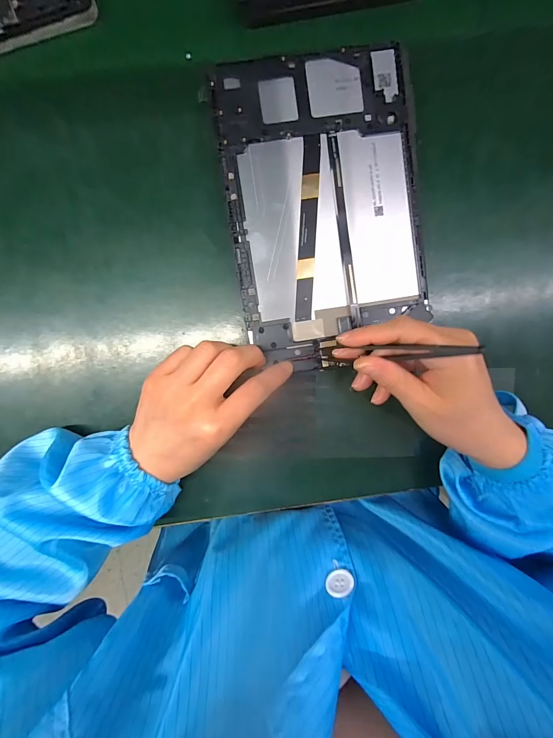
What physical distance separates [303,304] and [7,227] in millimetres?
254

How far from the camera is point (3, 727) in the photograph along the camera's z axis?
0.534 feet

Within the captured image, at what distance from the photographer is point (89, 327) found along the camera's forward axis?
286 mm

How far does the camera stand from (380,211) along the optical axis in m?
0.27

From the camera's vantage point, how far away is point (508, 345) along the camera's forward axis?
0.994 feet

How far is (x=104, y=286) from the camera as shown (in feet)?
0.93

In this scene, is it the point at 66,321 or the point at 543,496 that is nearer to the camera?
the point at 543,496

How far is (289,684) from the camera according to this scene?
0.17 metres

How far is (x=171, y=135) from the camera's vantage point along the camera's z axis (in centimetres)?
27.4

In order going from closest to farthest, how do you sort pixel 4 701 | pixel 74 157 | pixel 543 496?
1. pixel 4 701
2. pixel 543 496
3. pixel 74 157

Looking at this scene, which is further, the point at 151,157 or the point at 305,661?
the point at 151,157

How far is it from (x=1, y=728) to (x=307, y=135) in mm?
408

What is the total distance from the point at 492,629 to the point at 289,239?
29.6cm

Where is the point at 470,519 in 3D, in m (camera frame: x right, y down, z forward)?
(0.156, 0.121, 0.264)

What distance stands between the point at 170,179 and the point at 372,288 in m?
0.19

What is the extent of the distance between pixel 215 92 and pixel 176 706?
39.2 centimetres

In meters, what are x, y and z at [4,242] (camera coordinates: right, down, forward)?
(-0.227, -0.105, 0.273)

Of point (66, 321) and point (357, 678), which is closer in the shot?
point (357, 678)

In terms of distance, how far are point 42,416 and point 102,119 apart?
0.849 ft

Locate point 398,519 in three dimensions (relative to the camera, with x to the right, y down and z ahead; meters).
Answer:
(0.107, 0.133, 0.289)

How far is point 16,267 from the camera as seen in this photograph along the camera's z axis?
0.909 feet

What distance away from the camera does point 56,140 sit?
27.1cm

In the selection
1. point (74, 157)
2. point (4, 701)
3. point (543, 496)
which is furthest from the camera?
point (74, 157)
